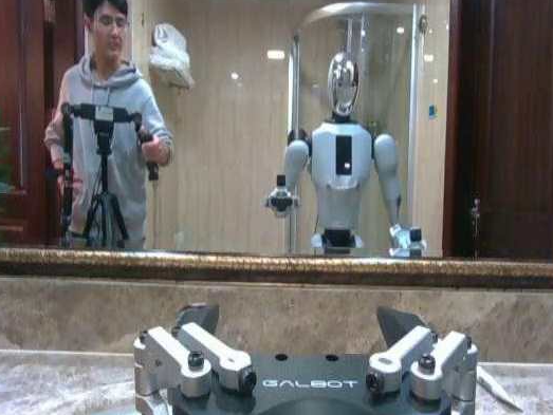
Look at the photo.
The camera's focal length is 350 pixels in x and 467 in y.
farther object (the spot at (460,296) | the spot at (415,48)):
The spot at (415,48)
z offset the spot at (340,208) from the spot at (515,354):
793 mm
the spot at (50,320) distance from viewpoint:
751 mm
